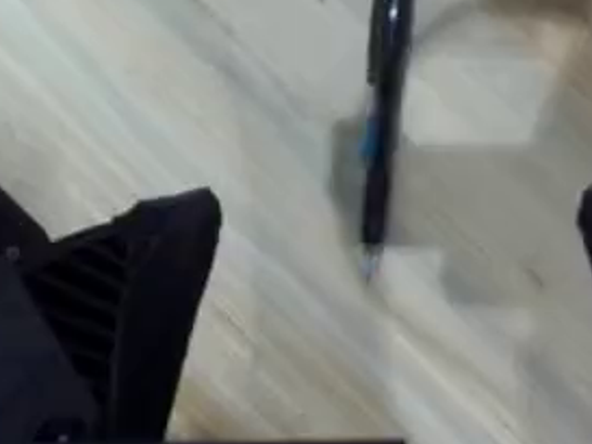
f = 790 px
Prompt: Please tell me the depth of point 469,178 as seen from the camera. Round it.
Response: Depth: 35 cm.

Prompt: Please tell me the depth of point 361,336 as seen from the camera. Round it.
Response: Depth: 39 cm.

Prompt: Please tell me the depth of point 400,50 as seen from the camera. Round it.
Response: Depth: 34 cm.

